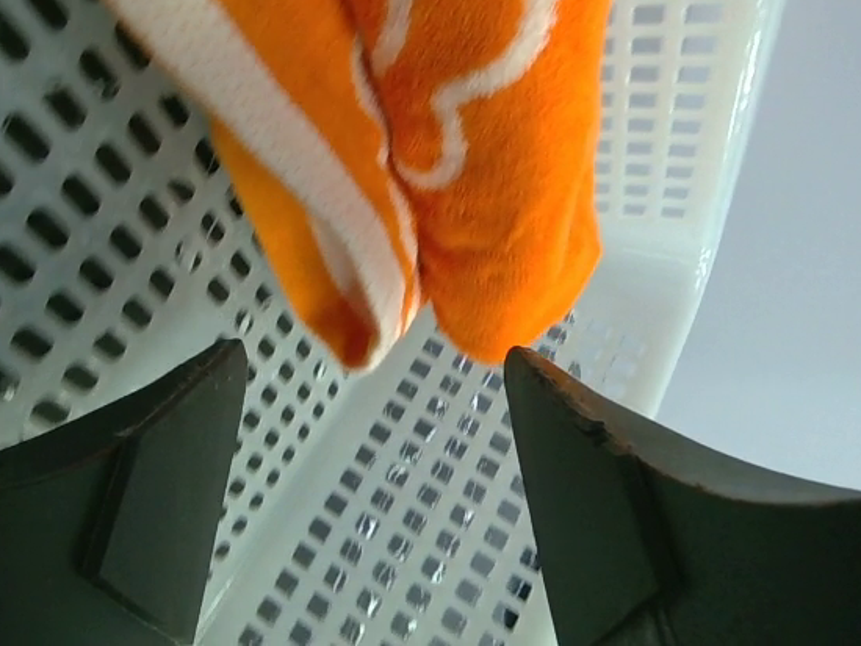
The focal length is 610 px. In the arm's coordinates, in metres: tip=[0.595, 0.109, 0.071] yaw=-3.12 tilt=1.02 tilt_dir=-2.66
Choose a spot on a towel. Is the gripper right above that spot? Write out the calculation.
Towel: at (389, 55)
Going straight down, the gripper lands at: (243, 302)
Gap right in the image: about 0.016 m
Gap up in the image: about 0.067 m
Image right, in the arm's axes = (cos(yaw), sin(yaw)) = (cos(-3.12), sin(-3.12)) = (-1.000, -0.022)
Image up, in the arm's axes = (-sin(yaw), cos(yaw)) = (0.022, -1.000)
Move = gap right * image right + gap up * image up = 0.016 * (-1.000, -0.022) + 0.067 * (0.022, -1.000) = (-0.015, -0.067) m
Goal = tip + move = (0.595, 0.109) + (-0.015, -0.067) = (0.580, 0.042) m
Length of the move = sqrt((-0.015)^2 + (-0.067)^2) = 0.069 m
Lined up (within 0.02 m)? 0.069 >= 0.02, so no
